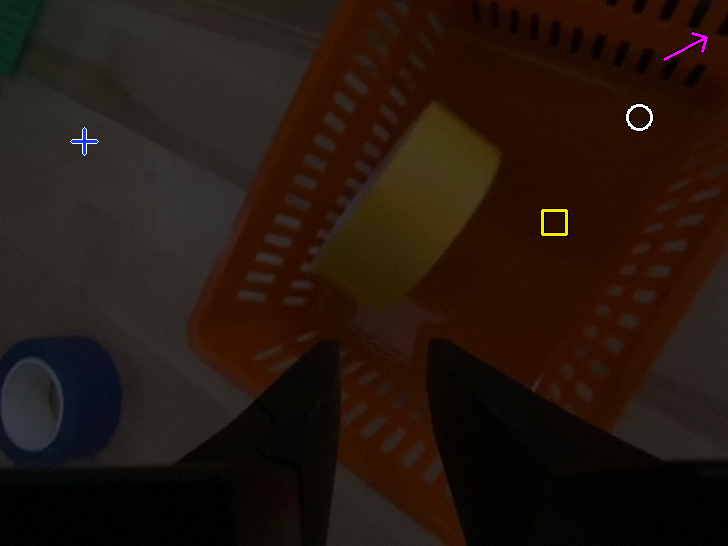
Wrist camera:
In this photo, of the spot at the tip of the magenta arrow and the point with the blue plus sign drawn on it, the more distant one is the point with the blue plus sign drawn on it.
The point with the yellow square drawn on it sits 6.6 inches from the camera.
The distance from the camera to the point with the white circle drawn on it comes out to 6.3 inches.
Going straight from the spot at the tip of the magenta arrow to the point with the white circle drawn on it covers 1.3 inches.
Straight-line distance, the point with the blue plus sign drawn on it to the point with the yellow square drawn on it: 9.1 inches.
